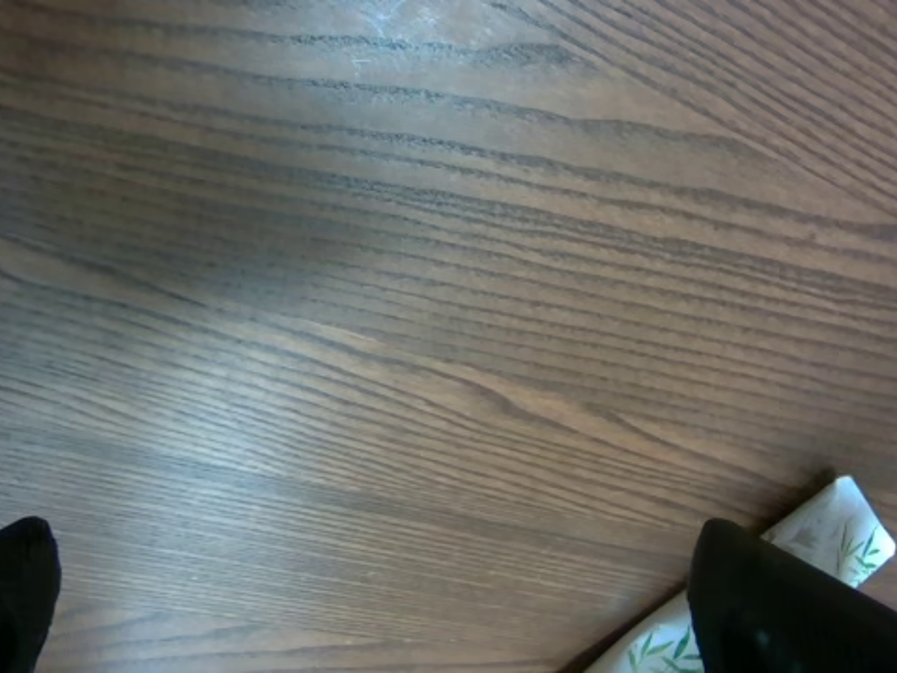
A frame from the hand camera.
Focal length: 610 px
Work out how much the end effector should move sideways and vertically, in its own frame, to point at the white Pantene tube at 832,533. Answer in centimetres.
It's 24.5 centimetres right and 15.7 centimetres down.
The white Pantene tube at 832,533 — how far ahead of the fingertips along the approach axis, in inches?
I'd say 6.5 inches.
